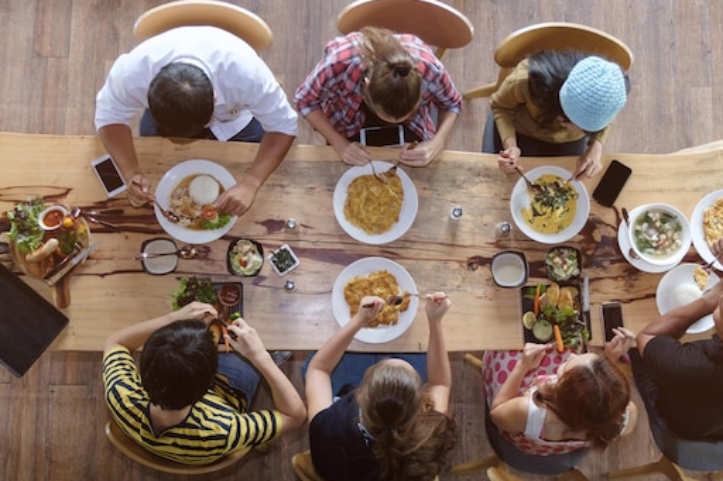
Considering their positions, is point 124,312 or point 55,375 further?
point 55,375

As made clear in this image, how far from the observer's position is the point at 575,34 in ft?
8.04

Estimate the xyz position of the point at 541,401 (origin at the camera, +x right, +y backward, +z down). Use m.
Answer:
(0.60, -2.21, 0.54)

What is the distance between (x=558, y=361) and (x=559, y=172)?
0.71 meters

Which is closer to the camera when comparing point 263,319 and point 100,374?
point 263,319

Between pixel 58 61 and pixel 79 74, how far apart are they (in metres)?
0.13

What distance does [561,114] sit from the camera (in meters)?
2.38

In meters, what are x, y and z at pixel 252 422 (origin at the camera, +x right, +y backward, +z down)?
(-0.37, -2.21, 0.61)

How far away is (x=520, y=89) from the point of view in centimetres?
249

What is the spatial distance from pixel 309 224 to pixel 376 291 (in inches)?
13.0

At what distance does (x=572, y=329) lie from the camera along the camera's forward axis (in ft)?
7.54

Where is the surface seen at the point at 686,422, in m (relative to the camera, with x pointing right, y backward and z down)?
(1.18, -2.42, 0.66)

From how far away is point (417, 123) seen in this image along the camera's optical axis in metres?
2.60

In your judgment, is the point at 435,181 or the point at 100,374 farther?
the point at 100,374

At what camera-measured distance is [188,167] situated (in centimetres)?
229

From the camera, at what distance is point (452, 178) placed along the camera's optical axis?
2.39 metres

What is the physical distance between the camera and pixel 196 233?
2.25 m

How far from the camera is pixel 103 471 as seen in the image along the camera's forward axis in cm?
309

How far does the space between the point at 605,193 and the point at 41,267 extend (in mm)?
1962

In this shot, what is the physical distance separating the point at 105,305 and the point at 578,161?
1744 millimetres

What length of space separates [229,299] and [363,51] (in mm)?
970
